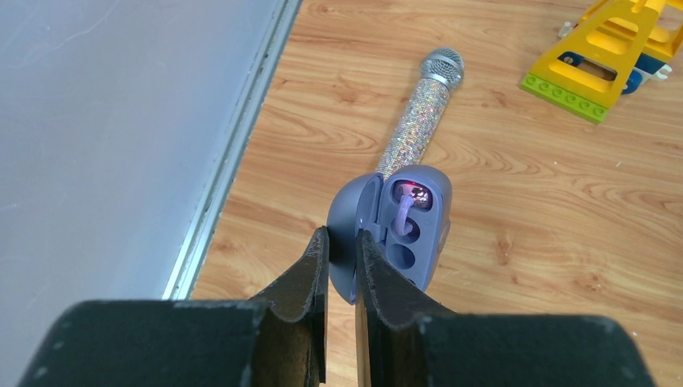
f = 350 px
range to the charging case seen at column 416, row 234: 5.8in
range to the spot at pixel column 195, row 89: 16.3in
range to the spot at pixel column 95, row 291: 13.7in
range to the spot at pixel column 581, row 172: 15.0in
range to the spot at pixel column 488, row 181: 15.4in
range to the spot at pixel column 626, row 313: 13.3in
